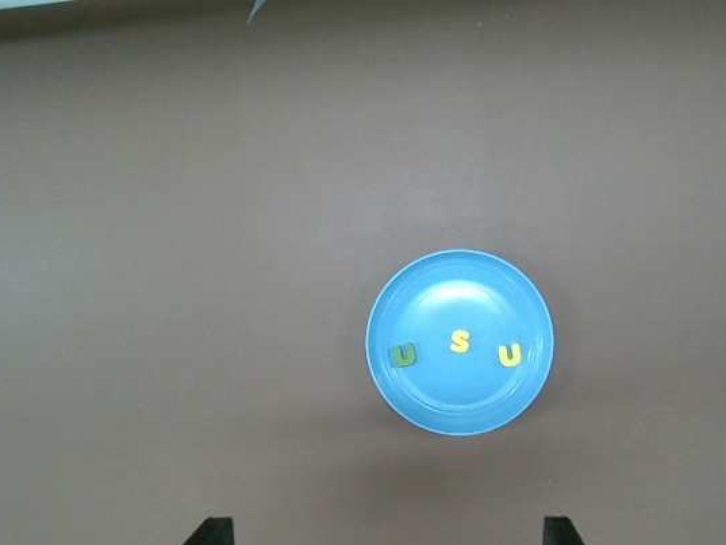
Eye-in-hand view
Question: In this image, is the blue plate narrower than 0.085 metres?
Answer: no

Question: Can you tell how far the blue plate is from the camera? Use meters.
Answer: 0.569 metres

